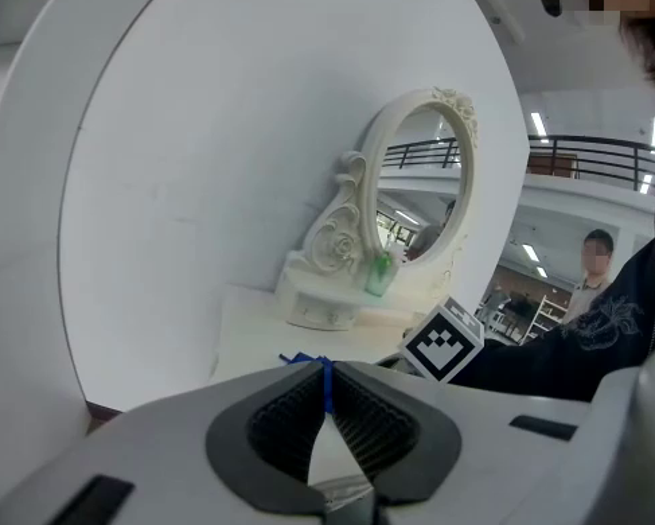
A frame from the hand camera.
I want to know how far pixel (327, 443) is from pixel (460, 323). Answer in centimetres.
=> Somewhere around 20.3 centimetres.
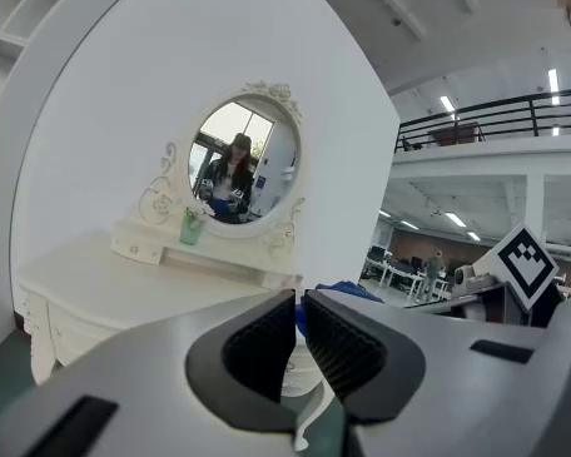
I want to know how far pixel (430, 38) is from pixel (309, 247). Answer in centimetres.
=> Somewhere around 487.1 centimetres.
